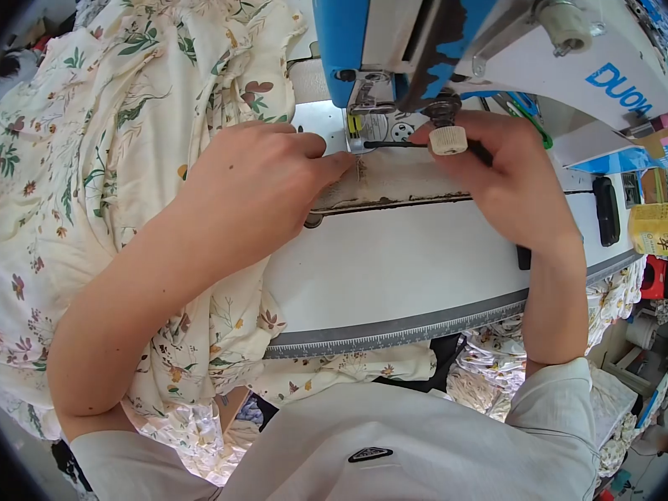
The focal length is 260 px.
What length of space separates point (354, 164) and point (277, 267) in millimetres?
124

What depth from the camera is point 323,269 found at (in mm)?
245

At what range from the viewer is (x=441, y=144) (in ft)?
0.369

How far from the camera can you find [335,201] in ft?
0.785

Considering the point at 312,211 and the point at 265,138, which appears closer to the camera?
the point at 265,138

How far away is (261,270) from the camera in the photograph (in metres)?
0.214

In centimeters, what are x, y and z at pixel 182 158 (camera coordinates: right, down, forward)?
(-12.4, -7.3, 17.3)

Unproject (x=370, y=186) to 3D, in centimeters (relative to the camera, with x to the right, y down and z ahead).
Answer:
(3.5, -6.1, 23.7)

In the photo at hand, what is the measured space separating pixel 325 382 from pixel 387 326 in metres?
0.189

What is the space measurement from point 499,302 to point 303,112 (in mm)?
294

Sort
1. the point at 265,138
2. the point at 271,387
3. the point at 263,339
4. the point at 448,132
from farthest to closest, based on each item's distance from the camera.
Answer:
1. the point at 271,387
2. the point at 263,339
3. the point at 265,138
4. the point at 448,132

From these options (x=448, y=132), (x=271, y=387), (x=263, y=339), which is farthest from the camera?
(x=271, y=387)

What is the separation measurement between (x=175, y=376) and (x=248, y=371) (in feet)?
0.265

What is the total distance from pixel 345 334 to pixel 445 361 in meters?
0.293

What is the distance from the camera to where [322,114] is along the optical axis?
232 millimetres

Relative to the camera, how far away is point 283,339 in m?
0.250

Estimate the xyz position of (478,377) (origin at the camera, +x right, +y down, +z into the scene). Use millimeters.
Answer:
(586, 529, 842)

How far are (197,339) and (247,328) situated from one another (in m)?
0.047

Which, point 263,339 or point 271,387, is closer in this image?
point 263,339

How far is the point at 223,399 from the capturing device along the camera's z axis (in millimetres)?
650

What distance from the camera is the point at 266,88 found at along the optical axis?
0.228m

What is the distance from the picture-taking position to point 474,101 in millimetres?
226

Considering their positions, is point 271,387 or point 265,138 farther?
point 271,387
